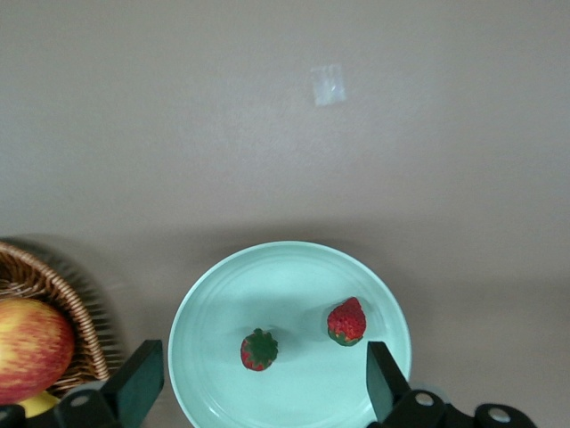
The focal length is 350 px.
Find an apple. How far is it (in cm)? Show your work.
Location: (36, 334)
Edge pixels: (36, 300), (36, 394)
Size in pixels = 394 - 300 = 94 px
Physical size ≈ 6.6 cm
Distance from the camera = focal length × physical size / size in pixels = 350 × 6.6 / 94 = 24.6 cm
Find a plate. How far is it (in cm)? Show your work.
Location: (281, 287)
Edge pixels: (170, 334), (409, 334)
Size in pixels = 409 - 170 = 239 px
Physical size ≈ 19.1 cm
Distance from the camera = focal length × physical size / size in pixels = 350 × 19.1 / 239 = 28.0 cm
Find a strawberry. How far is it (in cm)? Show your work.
Location: (347, 320)
Edge pixels: (329, 336), (363, 313)
Size in pixels = √((363 - 329)² + (336 - 313)²) = 41 px
Physical size ≈ 3.3 cm
Distance from the camera = focal length × physical size / size in pixels = 350 × 3.3 / 41 = 28.2 cm
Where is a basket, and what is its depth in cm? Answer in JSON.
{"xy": [27, 276], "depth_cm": 27.9}
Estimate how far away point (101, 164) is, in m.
0.287
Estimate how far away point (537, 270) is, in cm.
29.5
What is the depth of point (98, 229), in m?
0.293
